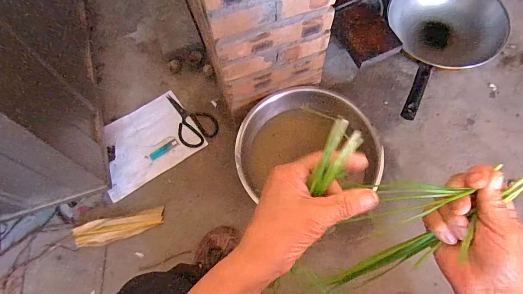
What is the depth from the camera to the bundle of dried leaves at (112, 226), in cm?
76.7
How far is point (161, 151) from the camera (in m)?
0.854
